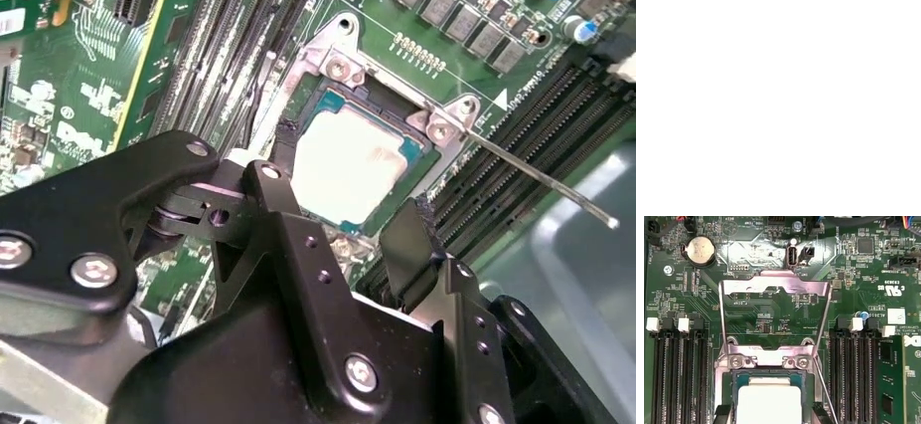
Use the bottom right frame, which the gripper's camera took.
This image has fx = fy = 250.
| sensor-to-motherboard seen at 746,242 distance | 18 centimeters |
| the cpu cover seen at 774,286 depth estimate | 18 centimeters |
| the point at 737,410 range from camera | 17 centimeters |
| the point at 689,271 z distance from camera | 17 centimeters |
| sensor-to-point at 780,307 distance | 18 centimeters |
| the point at 836,340 distance from viewpoint | 18 centimeters |
